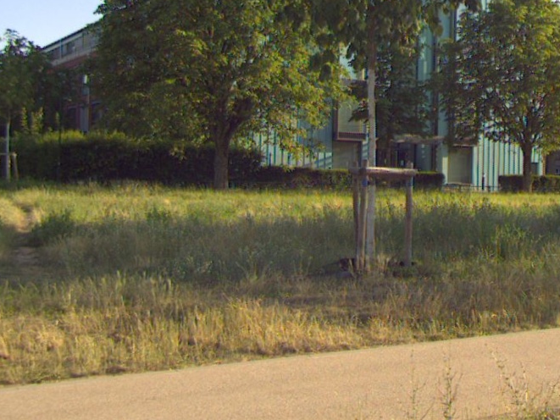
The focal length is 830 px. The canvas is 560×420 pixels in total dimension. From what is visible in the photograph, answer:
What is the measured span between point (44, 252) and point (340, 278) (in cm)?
440

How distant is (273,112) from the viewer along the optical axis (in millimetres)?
32775

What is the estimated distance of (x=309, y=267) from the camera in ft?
31.4

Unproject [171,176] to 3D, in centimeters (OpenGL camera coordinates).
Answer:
(-500, 153, -3983)

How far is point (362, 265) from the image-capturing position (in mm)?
8920

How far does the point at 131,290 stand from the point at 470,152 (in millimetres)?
52228

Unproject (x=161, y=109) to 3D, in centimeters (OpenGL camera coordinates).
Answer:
(-411, 343, -2980)

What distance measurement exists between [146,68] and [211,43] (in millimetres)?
5720

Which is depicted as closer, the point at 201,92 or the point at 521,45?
the point at 201,92

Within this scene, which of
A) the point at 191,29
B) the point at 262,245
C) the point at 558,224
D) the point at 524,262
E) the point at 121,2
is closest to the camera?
the point at 524,262

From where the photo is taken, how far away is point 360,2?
29.3ft

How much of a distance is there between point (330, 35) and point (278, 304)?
8.01 ft

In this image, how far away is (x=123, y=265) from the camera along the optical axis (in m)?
9.99

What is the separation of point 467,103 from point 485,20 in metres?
5.66

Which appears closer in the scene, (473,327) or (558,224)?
(473,327)

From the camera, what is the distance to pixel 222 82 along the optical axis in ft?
106

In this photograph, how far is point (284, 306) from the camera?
7621 mm

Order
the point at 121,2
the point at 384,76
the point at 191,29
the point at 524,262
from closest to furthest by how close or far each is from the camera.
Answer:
the point at 524,262 < the point at 191,29 < the point at 121,2 < the point at 384,76

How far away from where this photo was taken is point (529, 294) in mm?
8107

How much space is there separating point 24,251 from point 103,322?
269 inches

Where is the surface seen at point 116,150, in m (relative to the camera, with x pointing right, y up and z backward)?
(-7.34, 2.65, -38.79)

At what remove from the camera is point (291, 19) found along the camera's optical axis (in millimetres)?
9469

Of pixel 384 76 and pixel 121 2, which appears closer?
pixel 121 2
